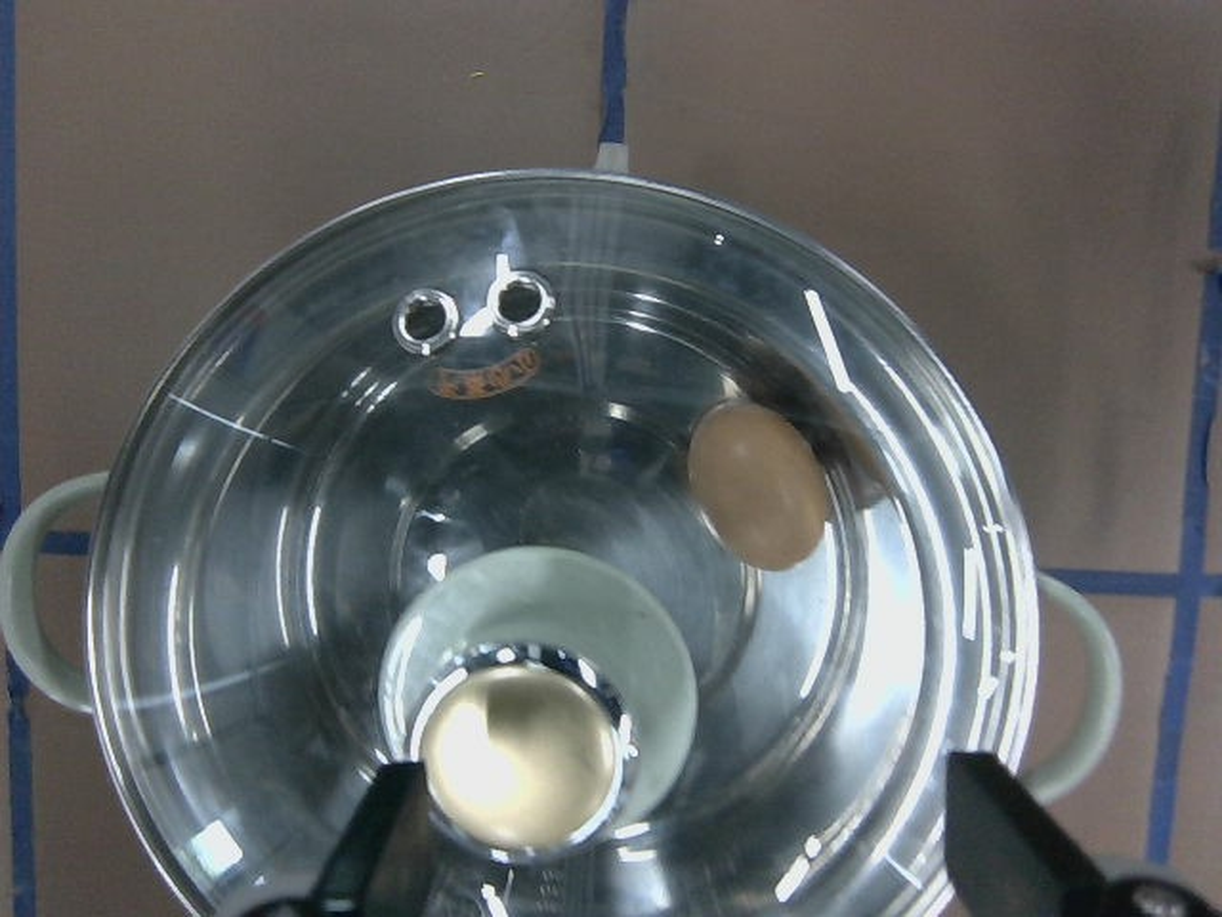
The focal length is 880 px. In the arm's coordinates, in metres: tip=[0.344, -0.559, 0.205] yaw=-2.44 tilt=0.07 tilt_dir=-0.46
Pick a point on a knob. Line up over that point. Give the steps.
Knob: at (514, 757)
Where the gripper would land: (675, 718)
Offset right in the image: about -0.032 m
Offset up in the image: about 0.001 m
Image right, in the arm's axes = (cos(yaw), sin(yaw)) = (cos(-2.44), sin(-2.44)) = (-0.764, -0.645)
Image up, in the arm's axes = (-sin(yaw), cos(yaw)) = (0.645, -0.764)
Move = offset right * image right + offset up * image up = -0.032 * (-0.764, -0.645) + 0.001 * (0.645, -0.764) = (0.025, 0.020) m
Goal = tip + move = (0.344, -0.559) + (0.025, 0.020) = (0.369, -0.539) m
Distance to move = sqrt(0.025^2 + 0.020^2) = 0.032 m
Lined up before the move (within 0.02 m)? 0.032 >= 0.02, so no
